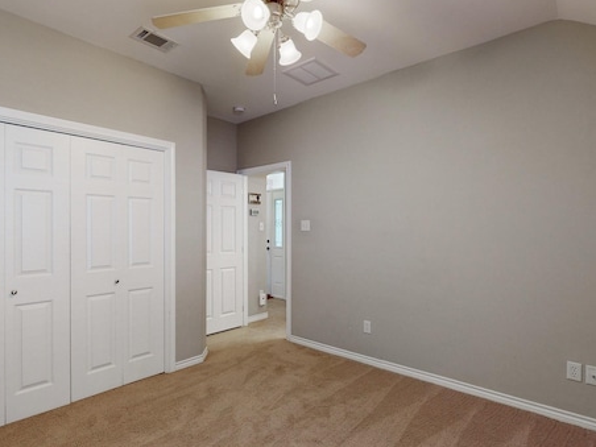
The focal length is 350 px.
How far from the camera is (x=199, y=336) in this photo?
3.34 m

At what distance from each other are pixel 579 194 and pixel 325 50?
2079mm

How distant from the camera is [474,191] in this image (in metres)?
2.88

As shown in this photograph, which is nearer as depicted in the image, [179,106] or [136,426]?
[136,426]

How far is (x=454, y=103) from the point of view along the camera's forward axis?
9.85 feet

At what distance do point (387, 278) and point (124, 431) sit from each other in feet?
8.07

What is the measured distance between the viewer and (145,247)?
118 inches

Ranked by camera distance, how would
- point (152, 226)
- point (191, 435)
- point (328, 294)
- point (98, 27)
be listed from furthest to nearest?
point (328, 294) → point (152, 226) → point (98, 27) → point (191, 435)

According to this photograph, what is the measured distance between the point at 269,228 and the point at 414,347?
434cm

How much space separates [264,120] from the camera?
14.4 ft

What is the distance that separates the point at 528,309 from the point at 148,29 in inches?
135

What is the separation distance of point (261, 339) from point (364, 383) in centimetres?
149

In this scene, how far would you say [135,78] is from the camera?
2.94m

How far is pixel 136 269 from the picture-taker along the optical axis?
9.57 ft

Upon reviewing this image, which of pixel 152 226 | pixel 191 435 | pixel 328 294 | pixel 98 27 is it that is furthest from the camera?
pixel 328 294

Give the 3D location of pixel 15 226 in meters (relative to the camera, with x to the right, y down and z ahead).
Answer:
(-1.95, 0.02, 2.25)

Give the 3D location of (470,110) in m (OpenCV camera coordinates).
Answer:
(1.36, -0.89, 2.93)

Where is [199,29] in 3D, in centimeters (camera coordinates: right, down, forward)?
(-71, -137, 251)

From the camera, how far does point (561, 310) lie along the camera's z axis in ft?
8.15

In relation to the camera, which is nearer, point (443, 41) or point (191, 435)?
point (191, 435)

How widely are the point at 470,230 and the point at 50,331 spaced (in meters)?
3.32

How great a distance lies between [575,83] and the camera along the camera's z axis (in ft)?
8.25
